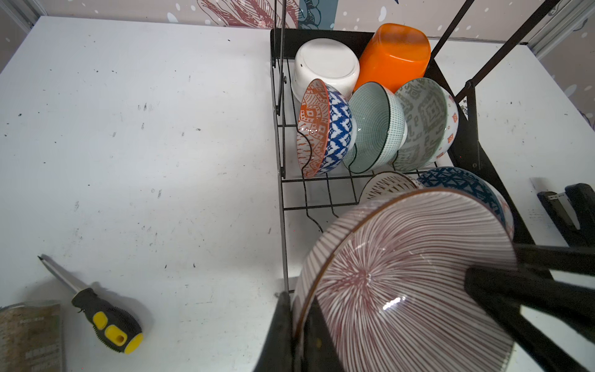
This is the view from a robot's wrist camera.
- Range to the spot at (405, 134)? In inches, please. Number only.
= 10.8
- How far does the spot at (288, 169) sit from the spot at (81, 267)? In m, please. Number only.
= 0.275
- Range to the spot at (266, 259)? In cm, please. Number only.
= 26.7
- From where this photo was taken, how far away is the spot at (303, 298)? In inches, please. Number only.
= 3.0
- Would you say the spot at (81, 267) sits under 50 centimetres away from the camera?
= yes
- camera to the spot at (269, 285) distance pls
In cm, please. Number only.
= 25.5
